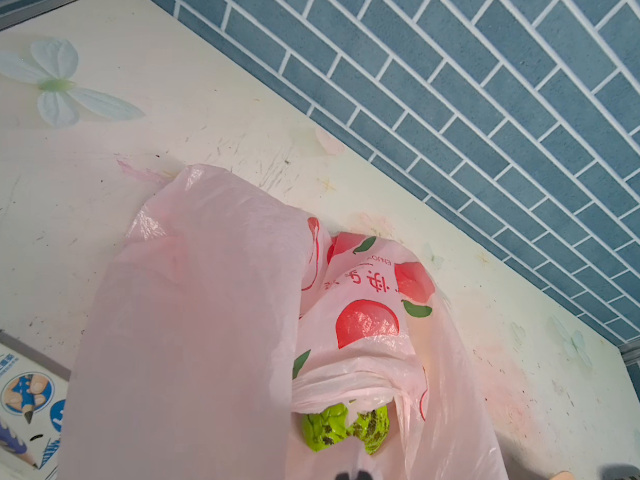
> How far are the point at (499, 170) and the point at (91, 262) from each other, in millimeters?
Looks like 565 millimeters.
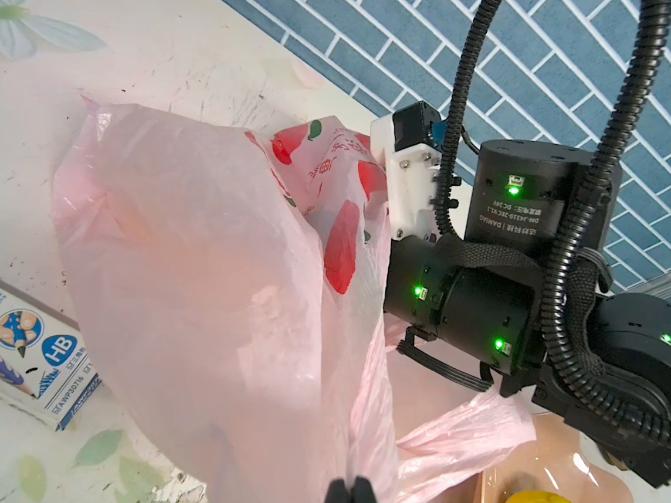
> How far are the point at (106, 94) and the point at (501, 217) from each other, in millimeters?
Looks like 362 millimeters.
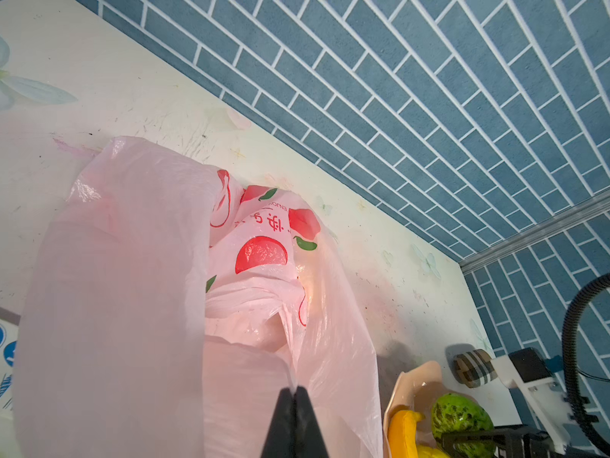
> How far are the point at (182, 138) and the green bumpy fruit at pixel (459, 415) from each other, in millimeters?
Looks like 514 millimeters.
